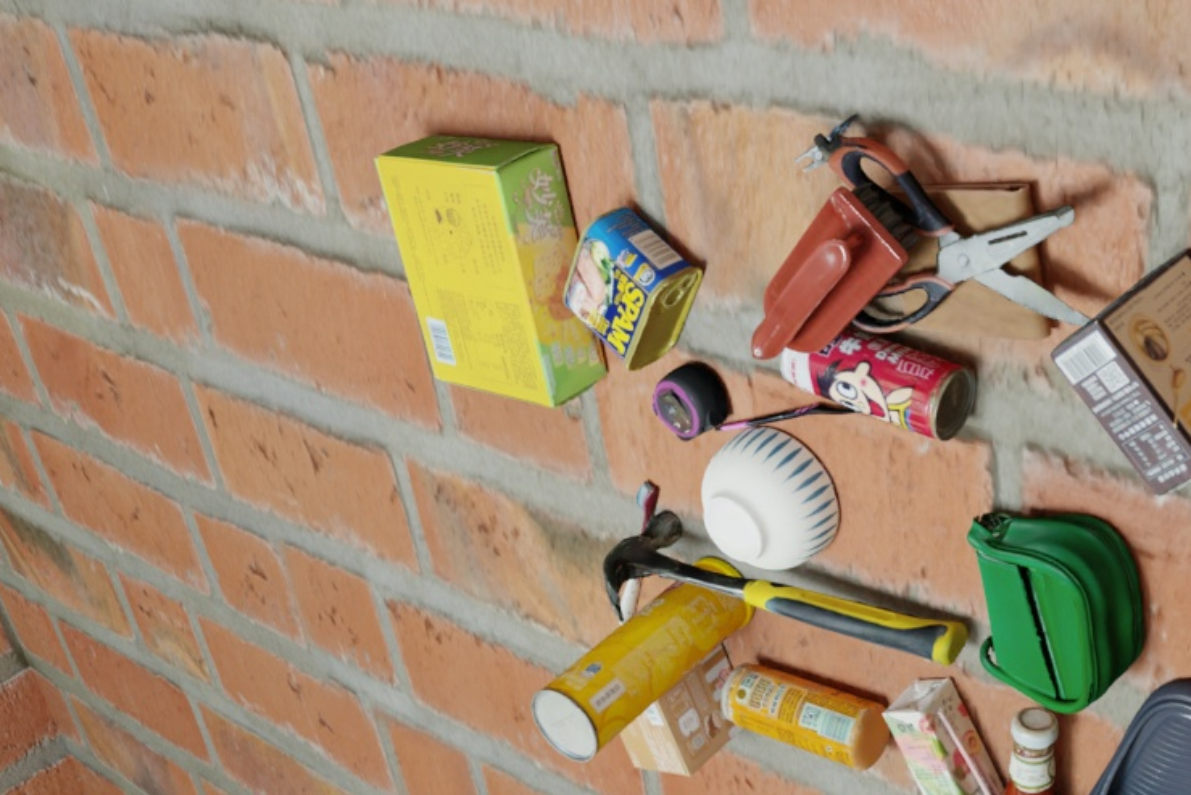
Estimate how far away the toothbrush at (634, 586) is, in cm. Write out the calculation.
Edges: (650, 480), (625, 621)
Real span across the line of sight ≈ 13.1 cm
Span in pixels = √((650 − 625)² + (621 − 480)²) = 143 px
Focal length ≈ 1480 px
Depth = focal length × real span ÷ span in pixels = 1480 × 13.1 ÷ 143 = 135.6 cm
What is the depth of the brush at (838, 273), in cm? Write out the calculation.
Edges: (879, 218), (752, 355)
Real span across the line of sight ≈ 12.3 cm
Span in pixels = √((879 − 752)² + (355 − 218)²) = 187 px
Depth = focal length × real span ÷ span in pixels = 1480 × 12.3 ÷ 187 = 97.3 cm
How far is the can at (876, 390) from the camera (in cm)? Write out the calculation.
Edges: (784, 351), (968, 415)
Real span across the line of sight ≈ 13.6 cm
Span in pixels = √((968 − 784)² + (415 − 351)²) = 195 px
Depth = focal length × real span ÷ span in pixels = 1480 × 13.6 ÷ 195 = 103.2 cm
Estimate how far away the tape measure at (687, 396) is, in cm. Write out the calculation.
Edges: (662, 423), (722, 378)
Real span across the line of sight ≈ 6.0 cm
Span in pixels = √((722 − 662)² + (423 − 378)²) = 75 px
Depth = focal length × real span ÷ span in pixels = 1480 × 6.0 ÷ 75 = 118.4 cm
